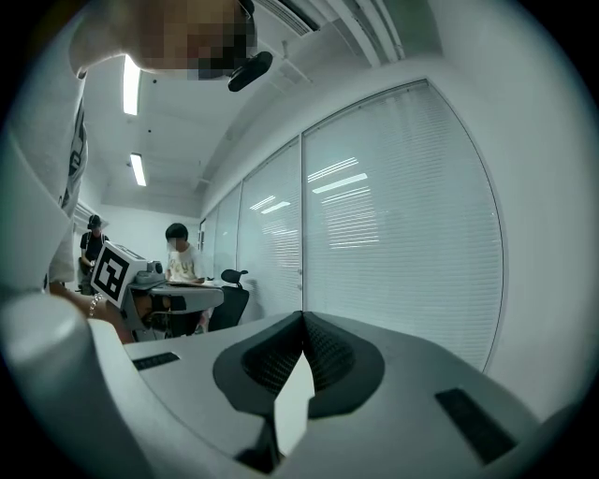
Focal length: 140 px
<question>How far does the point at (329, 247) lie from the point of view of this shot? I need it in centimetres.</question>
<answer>88.6 cm</answer>
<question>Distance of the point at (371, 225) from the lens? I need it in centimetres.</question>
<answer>72.0 cm</answer>
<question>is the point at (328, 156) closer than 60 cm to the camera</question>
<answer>no</answer>
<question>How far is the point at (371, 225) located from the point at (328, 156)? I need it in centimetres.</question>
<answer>62.3 cm</answer>
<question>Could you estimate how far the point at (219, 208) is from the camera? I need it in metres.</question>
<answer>2.579 m</answer>
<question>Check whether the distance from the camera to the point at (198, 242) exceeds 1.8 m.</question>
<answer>yes</answer>
